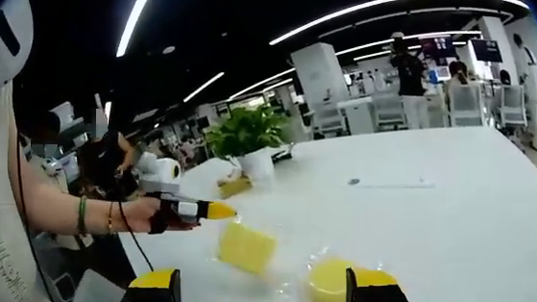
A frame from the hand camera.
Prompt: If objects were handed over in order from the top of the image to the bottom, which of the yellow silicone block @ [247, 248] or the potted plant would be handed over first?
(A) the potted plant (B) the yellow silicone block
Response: A

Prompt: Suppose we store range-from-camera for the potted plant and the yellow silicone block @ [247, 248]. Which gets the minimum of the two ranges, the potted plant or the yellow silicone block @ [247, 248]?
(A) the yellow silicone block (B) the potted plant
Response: A

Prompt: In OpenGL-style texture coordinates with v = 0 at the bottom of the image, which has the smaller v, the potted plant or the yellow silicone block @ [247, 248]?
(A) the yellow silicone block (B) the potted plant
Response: A

